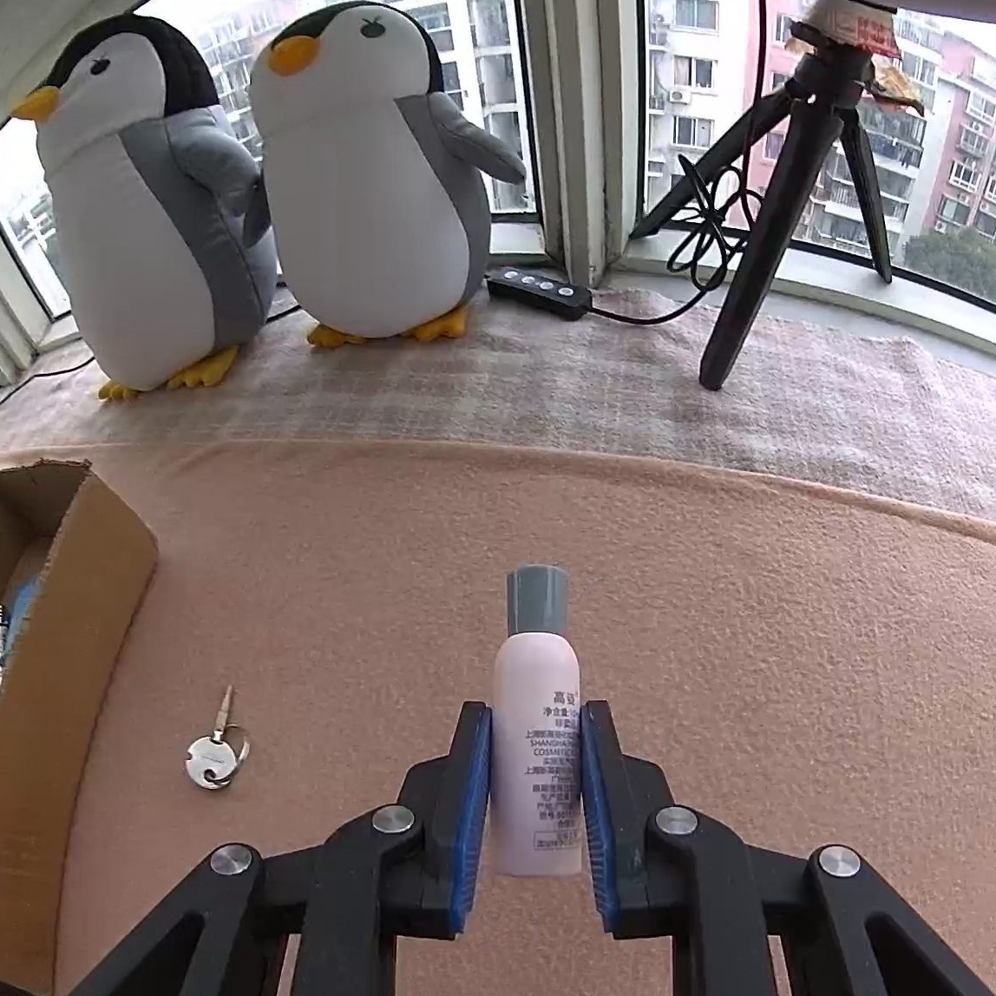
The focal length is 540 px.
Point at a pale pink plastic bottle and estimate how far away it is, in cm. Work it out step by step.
Location: (538, 667)
Edges: (492, 721), (578, 720)
Size in pixels = sqrt((578 - 492)^2 + (721 - 720)^2) = 86 px
True size: about 1.8 cm
Depth = focal length * true size / size in pixels = 540 * 1.8 / 86 = 11.3 cm
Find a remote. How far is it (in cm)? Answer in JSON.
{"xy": [528, 287], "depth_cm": 29.6}
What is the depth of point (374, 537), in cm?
22.1
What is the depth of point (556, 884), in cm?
15.1
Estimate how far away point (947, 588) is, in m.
0.186
